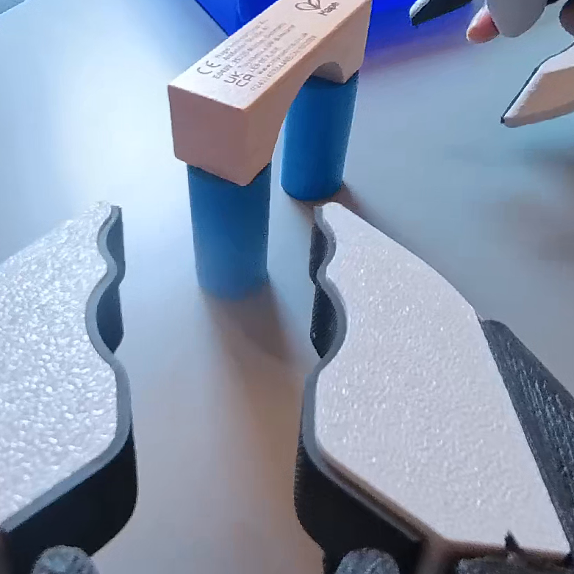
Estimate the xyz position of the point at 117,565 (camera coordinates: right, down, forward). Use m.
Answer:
(-0.051, 0.081, 0.175)

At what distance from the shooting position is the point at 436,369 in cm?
8.8

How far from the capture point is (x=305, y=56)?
0.192 m

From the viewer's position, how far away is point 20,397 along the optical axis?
0.076 m

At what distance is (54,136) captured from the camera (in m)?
0.302

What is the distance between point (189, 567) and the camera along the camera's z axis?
177mm

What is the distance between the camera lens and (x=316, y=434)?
0.076 metres

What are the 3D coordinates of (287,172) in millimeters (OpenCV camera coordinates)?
(-2, -54, 274)

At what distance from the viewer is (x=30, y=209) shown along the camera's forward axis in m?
0.266

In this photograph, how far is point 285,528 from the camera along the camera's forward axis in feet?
0.610

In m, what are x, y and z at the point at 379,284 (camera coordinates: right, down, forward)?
(0.015, -0.001, 0.103)

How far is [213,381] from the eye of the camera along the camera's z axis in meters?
0.216
